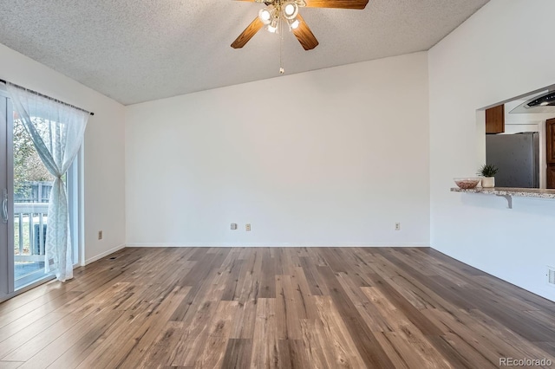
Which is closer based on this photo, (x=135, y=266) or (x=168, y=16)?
(x=168, y=16)

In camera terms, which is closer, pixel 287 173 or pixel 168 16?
pixel 168 16

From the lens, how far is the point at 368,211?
4.20m

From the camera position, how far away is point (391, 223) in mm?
4180

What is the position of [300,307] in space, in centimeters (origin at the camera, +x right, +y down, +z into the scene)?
(21, 111, 221)

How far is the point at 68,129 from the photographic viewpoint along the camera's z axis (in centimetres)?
300

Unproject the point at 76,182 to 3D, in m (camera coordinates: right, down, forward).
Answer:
(-2.74, -0.03, 3.33)

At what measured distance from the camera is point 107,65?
2.99 meters

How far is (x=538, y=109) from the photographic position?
2.79 meters

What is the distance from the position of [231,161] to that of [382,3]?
299 cm

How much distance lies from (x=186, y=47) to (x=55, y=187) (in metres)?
2.25

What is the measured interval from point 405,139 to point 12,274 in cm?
542

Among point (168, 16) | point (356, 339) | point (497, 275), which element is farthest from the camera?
point (497, 275)

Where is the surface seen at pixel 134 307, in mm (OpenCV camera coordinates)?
(-1309, 1126, 2238)

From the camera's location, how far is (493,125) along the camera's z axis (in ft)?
10.4

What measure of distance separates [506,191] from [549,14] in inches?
65.6

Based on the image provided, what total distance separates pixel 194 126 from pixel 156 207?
1.59 m

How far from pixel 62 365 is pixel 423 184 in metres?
4.77

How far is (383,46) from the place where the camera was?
371cm

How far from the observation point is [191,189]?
429 cm

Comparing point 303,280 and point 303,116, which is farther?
point 303,116

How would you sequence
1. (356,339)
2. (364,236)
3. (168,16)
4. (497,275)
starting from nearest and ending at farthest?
(356,339) < (168,16) < (497,275) < (364,236)

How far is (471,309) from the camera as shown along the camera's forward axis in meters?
2.16
